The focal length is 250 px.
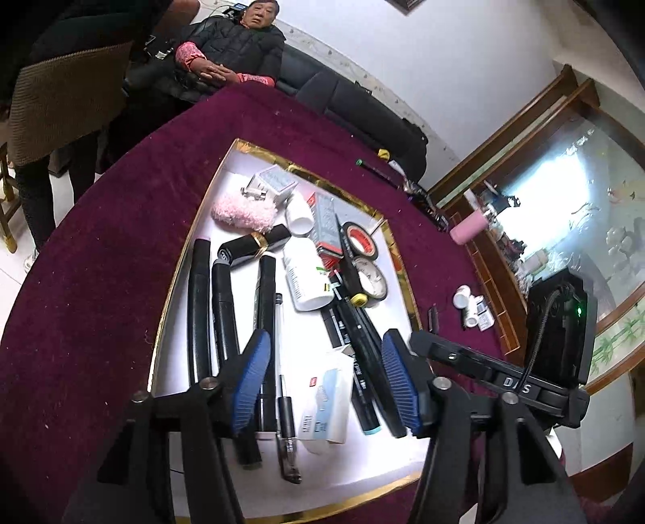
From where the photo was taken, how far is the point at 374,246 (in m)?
0.324

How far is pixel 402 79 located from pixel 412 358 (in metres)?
1.853

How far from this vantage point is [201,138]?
0.807 feet

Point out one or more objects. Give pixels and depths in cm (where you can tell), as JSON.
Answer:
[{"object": "clear pen", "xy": [282, 379]}, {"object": "small card", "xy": [325, 399], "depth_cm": 15.2}, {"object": "white bottle", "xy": [306, 278], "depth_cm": 19.6}]

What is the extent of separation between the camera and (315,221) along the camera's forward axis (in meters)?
0.255

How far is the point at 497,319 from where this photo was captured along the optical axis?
1.023m

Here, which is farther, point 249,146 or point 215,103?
point 215,103

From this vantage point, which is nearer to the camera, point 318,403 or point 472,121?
point 318,403

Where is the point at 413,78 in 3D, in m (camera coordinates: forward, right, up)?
(1.229, 0.620, 1.342)

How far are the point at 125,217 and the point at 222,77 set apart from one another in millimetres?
924

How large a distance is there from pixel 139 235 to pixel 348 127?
4.842 ft

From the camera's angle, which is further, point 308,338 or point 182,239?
point 308,338

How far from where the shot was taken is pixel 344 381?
0.159 metres

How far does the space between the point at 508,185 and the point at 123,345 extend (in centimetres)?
196.2

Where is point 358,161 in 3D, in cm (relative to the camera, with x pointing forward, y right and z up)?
(52.4, 8.1, 25.6)

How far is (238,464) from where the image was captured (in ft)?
0.359

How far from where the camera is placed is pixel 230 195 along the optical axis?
193mm

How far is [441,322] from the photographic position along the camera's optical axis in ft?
1.222
